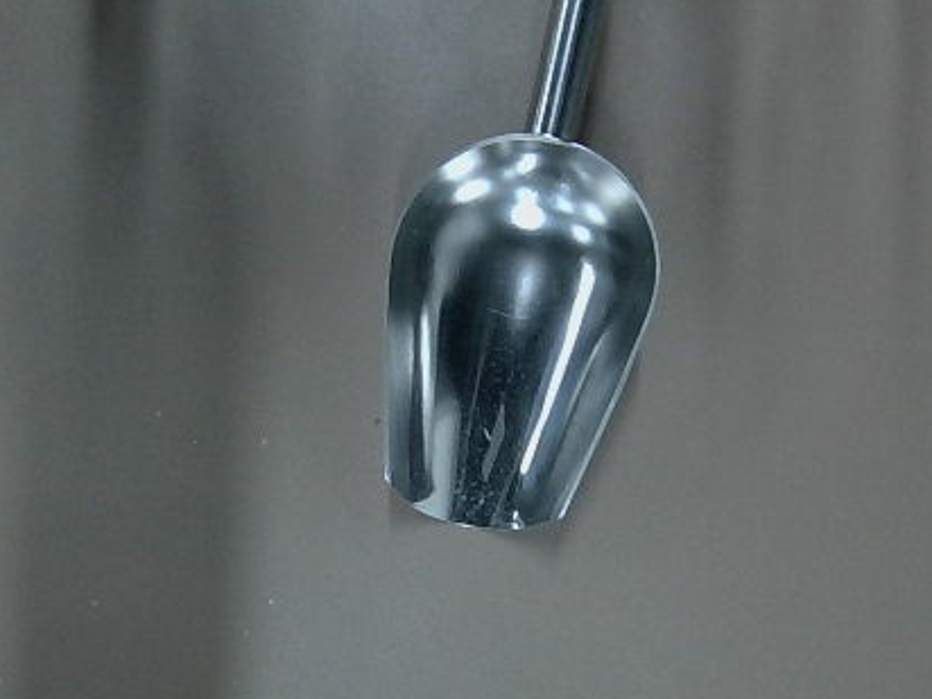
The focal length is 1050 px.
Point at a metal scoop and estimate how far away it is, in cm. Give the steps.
Pixel: (528, 259)
Endpoints: (406, 213), (652, 230)
Span in pixels = √((652 − 406)² + (230 − 213)²) = 247 px
Actual span ≈ 8.9 cm
Depth = focal length × actual span / span in pixels = 1050 × 8.9 / 247 = 37.8 cm
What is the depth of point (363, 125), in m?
0.41
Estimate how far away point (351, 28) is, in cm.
41.3
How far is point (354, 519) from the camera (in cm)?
41.8
